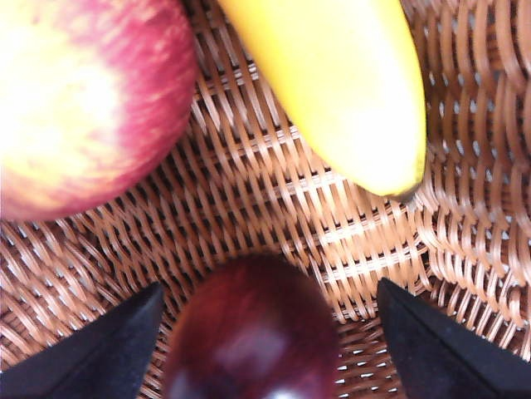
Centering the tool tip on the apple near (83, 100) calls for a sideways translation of 42 millimeters left.
